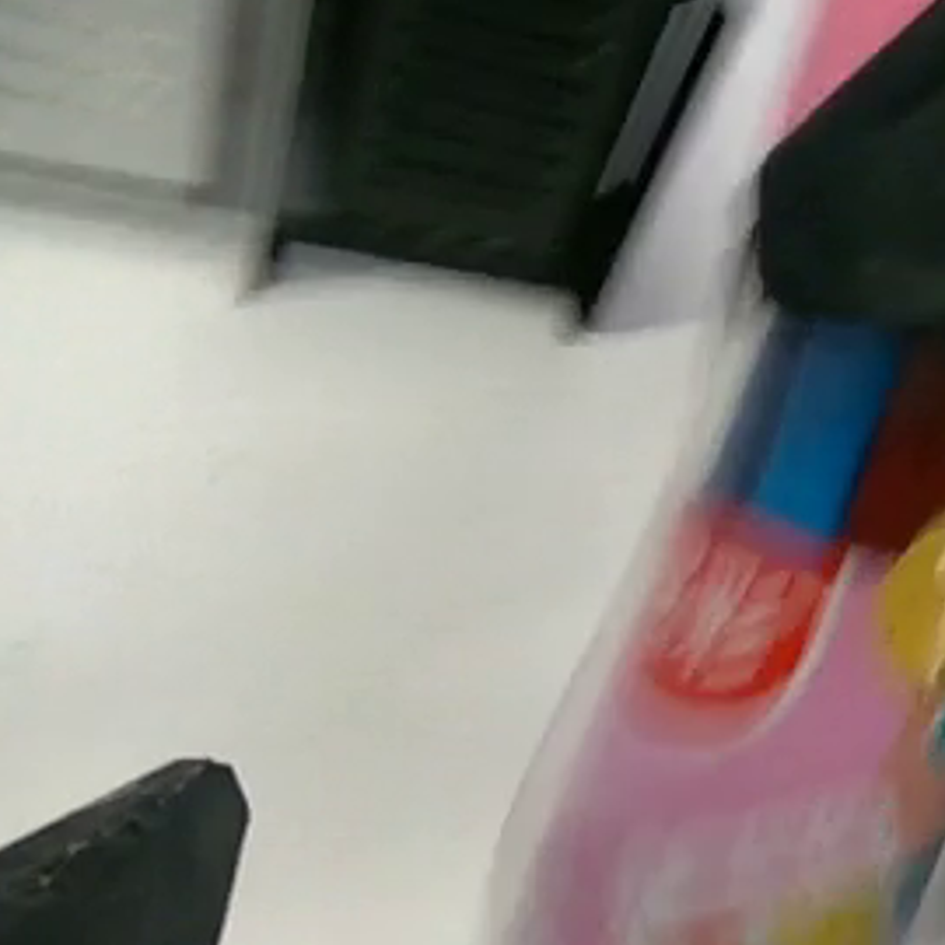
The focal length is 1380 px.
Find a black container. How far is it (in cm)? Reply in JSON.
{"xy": [519, 12], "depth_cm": 35.0}
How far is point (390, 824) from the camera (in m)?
0.341
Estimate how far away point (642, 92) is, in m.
0.377
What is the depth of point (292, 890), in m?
0.324
